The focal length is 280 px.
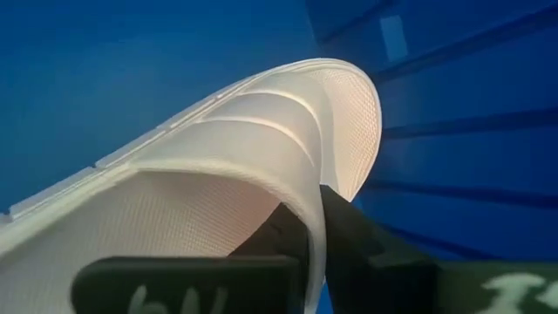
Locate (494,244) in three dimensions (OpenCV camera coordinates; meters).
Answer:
(0.092, 0.038, 0.119)

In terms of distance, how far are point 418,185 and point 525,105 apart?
58 mm

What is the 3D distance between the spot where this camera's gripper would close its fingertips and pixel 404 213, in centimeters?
7.7

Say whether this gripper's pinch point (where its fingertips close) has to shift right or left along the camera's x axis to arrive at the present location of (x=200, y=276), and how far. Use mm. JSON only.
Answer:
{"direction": "left", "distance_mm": 20}

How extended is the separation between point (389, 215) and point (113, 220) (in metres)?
0.145

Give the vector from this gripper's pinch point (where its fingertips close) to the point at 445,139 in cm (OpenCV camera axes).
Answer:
(6.4, -2.6, 1.5)

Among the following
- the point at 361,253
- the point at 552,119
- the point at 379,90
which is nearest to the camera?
the point at 361,253

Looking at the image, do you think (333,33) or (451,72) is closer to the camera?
(451,72)

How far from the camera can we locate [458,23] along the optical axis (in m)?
0.105

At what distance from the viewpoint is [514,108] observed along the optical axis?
99 millimetres

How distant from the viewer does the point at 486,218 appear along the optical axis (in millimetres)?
119

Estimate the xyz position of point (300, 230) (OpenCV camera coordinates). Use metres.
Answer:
(0.006, 0.019, 0.073)

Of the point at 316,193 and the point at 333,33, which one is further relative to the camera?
the point at 333,33

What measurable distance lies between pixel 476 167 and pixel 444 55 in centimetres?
4.8

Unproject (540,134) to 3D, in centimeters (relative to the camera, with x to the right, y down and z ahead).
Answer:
(9.0, -0.8, 9.5)

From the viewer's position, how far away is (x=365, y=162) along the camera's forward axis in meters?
0.159

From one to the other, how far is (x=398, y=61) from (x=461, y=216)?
78 mm

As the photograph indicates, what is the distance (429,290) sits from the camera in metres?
0.036

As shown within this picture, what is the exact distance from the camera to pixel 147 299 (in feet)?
0.115

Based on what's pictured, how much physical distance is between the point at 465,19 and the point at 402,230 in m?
0.110

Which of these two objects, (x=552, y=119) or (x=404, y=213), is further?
(x=404, y=213)

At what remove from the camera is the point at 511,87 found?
9.8 cm

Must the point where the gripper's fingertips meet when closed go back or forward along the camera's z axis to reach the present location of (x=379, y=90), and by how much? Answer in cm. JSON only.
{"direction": "forward", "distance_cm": 3.6}

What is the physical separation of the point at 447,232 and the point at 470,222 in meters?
0.014

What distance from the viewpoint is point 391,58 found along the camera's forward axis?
0.439ft

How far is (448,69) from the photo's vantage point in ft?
0.374

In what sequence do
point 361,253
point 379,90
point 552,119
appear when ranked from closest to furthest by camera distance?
point 361,253, point 552,119, point 379,90
